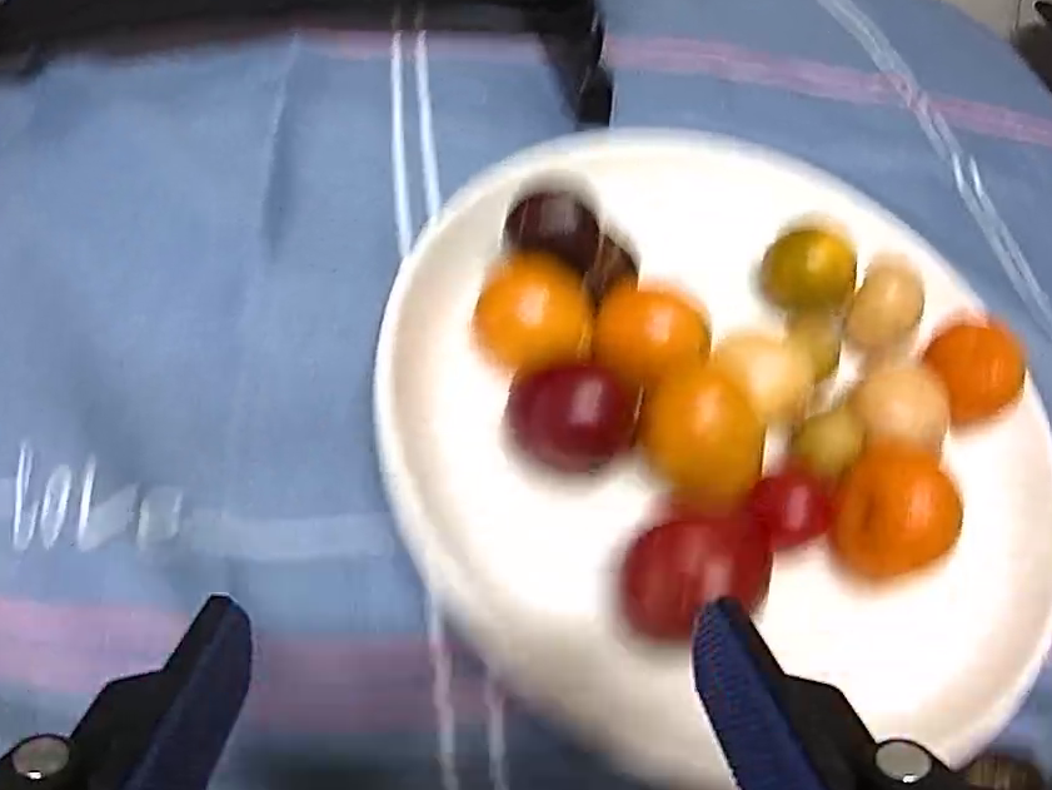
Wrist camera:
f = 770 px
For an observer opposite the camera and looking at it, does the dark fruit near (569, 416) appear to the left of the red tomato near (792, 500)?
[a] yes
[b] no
[b] no
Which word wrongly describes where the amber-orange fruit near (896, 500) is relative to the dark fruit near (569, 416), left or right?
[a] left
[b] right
[a] left
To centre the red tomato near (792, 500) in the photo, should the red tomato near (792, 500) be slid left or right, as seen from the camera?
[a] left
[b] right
[a] left
